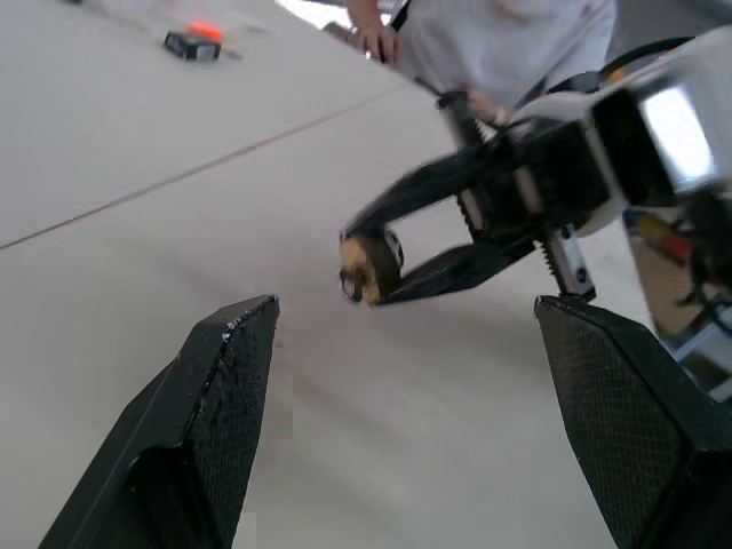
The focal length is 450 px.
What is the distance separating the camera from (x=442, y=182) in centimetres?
18.0

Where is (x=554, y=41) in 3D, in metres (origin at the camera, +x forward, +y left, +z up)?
(0.909, -0.386, 0.485)

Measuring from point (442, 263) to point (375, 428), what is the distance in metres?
0.08

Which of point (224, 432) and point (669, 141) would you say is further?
point (669, 141)

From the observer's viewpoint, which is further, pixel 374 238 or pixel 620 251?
pixel 620 251

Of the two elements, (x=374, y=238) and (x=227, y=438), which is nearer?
(x=227, y=438)

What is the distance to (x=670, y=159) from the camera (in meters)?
0.14

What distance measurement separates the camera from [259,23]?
22.66 inches

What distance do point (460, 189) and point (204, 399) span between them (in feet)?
0.48

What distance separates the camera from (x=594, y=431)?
7.7 centimetres

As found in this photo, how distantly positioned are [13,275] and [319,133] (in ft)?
0.92

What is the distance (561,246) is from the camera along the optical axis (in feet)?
0.61

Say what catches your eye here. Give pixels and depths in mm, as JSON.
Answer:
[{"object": "lock", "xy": [368, 267], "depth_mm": 170}]

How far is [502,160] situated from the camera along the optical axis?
179 mm

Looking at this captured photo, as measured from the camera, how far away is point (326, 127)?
42.7cm

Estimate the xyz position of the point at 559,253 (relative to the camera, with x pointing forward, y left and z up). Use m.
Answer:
(0.187, -0.081, 0.010)

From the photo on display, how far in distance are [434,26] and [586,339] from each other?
3.375 feet

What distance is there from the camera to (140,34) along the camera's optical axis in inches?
16.22
